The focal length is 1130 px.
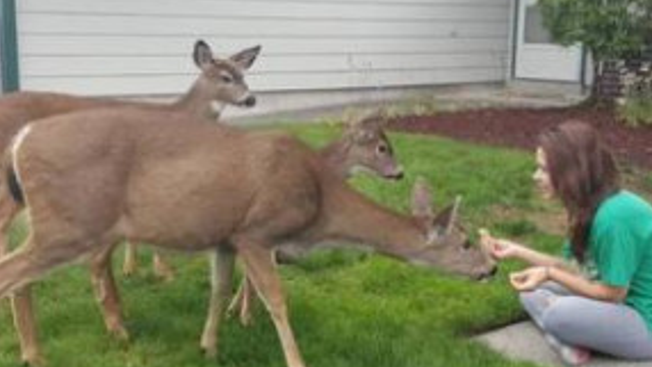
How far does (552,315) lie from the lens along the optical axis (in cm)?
533

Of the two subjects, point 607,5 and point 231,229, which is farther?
point 607,5

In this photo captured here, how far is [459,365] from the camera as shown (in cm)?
520

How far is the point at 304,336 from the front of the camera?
18.7 feet

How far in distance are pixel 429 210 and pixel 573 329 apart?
3.01ft

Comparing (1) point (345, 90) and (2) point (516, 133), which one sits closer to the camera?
(2) point (516, 133)

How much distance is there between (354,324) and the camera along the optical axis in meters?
5.83

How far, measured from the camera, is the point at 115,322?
5638 mm

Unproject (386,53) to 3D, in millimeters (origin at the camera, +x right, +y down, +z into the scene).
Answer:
(942, -2008, 17588)

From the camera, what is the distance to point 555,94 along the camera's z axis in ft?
58.7

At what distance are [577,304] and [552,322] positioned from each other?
15cm

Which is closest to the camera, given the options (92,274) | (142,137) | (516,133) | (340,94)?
(142,137)

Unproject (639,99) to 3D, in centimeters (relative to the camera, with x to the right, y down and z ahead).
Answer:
(390, -105, 1394)

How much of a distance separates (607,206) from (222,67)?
406 cm

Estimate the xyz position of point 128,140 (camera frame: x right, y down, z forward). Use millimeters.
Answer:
(-878, -191, 5104)

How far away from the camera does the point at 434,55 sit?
18272mm

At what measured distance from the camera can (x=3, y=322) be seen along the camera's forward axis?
6043 mm

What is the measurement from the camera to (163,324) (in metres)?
5.92

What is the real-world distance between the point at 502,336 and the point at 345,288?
1.14 metres

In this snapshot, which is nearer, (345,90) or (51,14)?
(51,14)

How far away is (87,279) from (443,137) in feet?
21.4

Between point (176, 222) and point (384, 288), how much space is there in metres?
1.89

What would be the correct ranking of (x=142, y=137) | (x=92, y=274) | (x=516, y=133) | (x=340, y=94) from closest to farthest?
1. (x=142, y=137)
2. (x=92, y=274)
3. (x=516, y=133)
4. (x=340, y=94)
